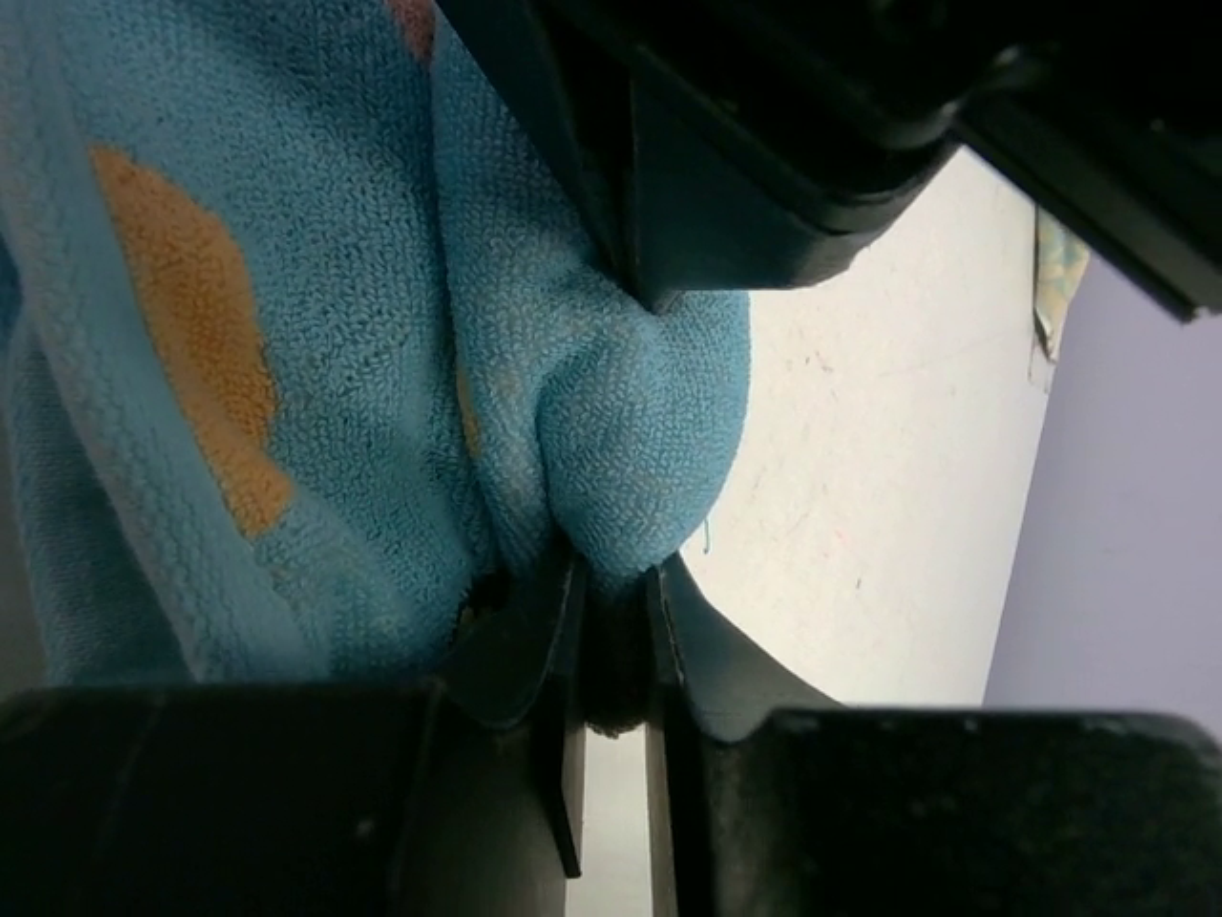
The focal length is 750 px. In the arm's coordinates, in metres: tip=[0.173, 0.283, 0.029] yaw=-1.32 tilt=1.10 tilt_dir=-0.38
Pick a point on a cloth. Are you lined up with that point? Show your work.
Cloth: at (329, 367)
Spot straight below the gripper: (530, 546)
Offset right in the picture ≈ -0.058 m
Offset up in the picture ≈ 0.036 m
Picture right, in the arm's axes = (cos(yaw), sin(yaw)) = (cos(-1.32), sin(-1.32)) = (0.248, -0.969)
Picture up, in the arm's axes = (-sin(yaw), cos(yaw)) = (0.969, 0.248)
Move = offset right * picture right + offset up * picture up = -0.058 * (0.248, -0.969) + 0.036 * (0.969, 0.248) = (0.020, 0.065) m
New position = tip + move = (0.173, 0.283) + (0.020, 0.065) = (0.193, 0.348) m
Length of the move = sqrt(0.020^2 + 0.065^2) = 0.068 m
Lined up (within 0.02 m)? 0.068 >= 0.02, so no
